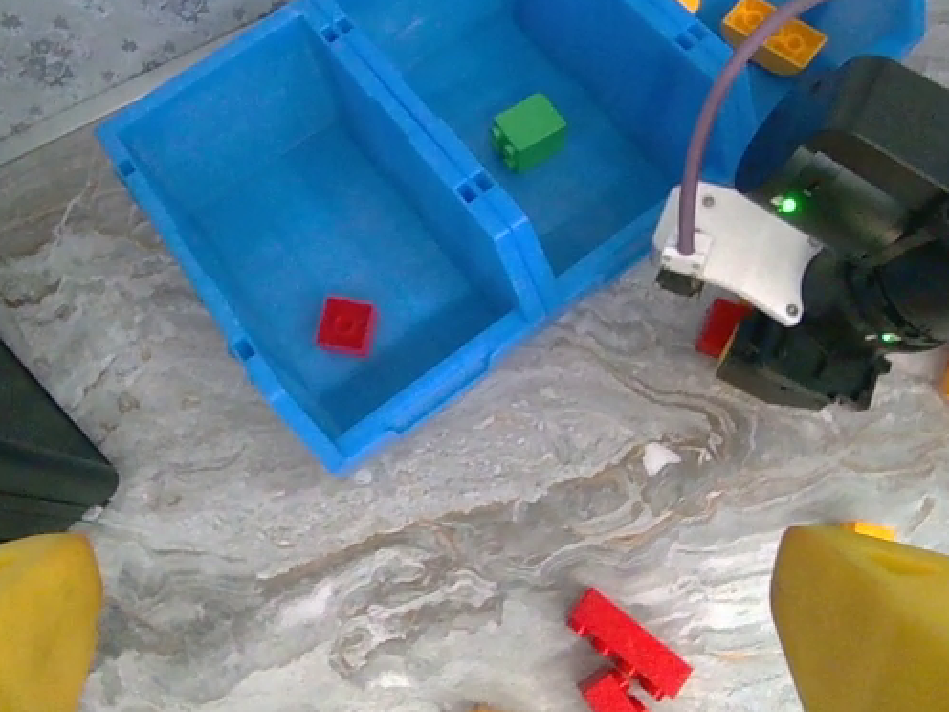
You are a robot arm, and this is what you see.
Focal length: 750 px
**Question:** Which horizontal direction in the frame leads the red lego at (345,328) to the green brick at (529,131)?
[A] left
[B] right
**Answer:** B

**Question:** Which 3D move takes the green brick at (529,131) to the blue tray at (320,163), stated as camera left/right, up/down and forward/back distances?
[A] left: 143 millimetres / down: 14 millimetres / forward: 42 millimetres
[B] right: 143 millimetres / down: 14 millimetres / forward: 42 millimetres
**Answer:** A

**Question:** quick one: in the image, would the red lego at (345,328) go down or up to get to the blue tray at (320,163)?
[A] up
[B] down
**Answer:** A

